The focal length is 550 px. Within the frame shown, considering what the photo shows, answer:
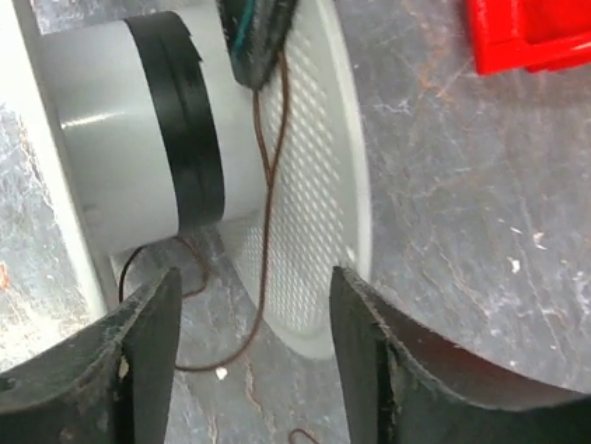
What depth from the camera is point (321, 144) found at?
5.44 inches

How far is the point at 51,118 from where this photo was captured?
105mm

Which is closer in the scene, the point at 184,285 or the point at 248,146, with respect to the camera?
the point at 248,146

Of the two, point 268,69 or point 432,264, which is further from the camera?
point 432,264

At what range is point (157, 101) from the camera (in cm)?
16.3

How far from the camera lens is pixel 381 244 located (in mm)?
342

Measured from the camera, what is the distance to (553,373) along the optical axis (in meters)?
0.38

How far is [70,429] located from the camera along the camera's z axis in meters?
0.06

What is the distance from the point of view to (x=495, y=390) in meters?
0.07

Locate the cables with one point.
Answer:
(268, 198)

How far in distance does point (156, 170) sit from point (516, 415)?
0.463ft

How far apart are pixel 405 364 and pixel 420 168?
27.5 cm

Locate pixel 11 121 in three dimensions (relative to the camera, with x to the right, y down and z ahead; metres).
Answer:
(-0.151, -0.054, 0.280)

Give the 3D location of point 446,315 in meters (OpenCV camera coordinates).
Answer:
(0.095, 0.060, 0.355)

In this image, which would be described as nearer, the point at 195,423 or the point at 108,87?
the point at 108,87

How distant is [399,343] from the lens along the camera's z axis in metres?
0.09

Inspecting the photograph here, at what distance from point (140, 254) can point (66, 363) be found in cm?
22.2

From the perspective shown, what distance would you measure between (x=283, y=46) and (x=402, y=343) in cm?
8.3
